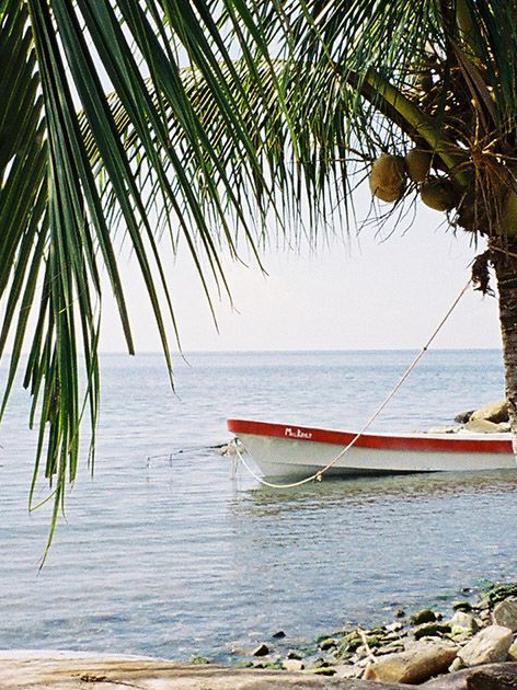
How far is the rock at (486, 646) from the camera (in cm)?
510.9
